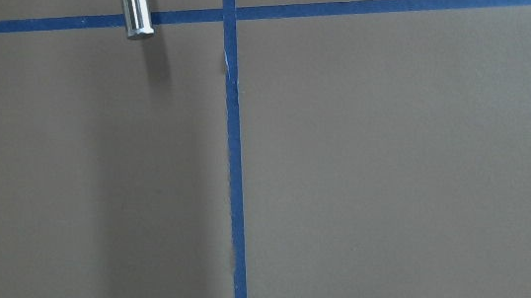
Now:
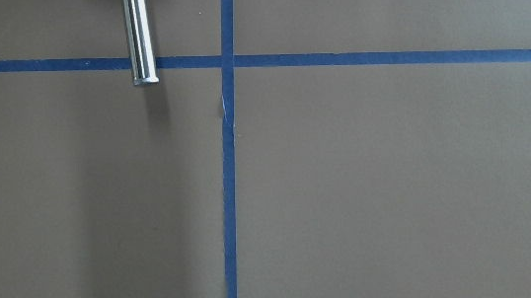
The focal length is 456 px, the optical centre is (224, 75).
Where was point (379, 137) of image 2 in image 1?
[394, 90]
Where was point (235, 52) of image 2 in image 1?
[237, 4]
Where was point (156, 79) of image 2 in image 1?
[151, 30]
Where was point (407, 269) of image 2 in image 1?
[425, 230]
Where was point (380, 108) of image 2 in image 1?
[394, 59]
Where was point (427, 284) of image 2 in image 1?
[448, 246]
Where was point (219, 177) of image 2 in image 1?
[224, 136]
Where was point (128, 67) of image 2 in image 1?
[126, 24]
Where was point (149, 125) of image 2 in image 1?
[149, 84]
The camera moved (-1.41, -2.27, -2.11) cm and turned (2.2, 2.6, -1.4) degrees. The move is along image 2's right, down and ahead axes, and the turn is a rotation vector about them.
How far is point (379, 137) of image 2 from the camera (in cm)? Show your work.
Match in image 1: (394, 90)
Lens distortion: small
Corrected for the turn = (394, 90) rotated by (-2.2, -2.6, 1.4) degrees = (371, 111)
Shift in y = 111 - 137 = -26 px
Pixels from centre = 111 - 75 = 36 px
Depth = (focal length * move down - pixels from centre * move ahead) / shift = (456 * (-2.27) - 36 * (-2.11)) / (-26) = (-1035.12 - (-75.96)) / (-26) = -959.16 / (-26) = 36.9 cm
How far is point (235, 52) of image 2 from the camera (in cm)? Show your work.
Match in image 1: (237, 4)
Lens distortion: small
Corrected for the turn = (237, 4) rotated by (-2.2, -2.6, 1.4) degrees = (218, 22)
Shift in y = 22 - 52 = -30 px
Pixels from centre = 22 - 75 = -53 px
Depth = (focal length * move down - pixels from centre * move ahead) / shift = (456 * (-2.27) - (-53) * (-2.11)) / (-30) = (-1035.12 - 111.83) / (-30) = -1146.95 / (-30) = 38.2 cm
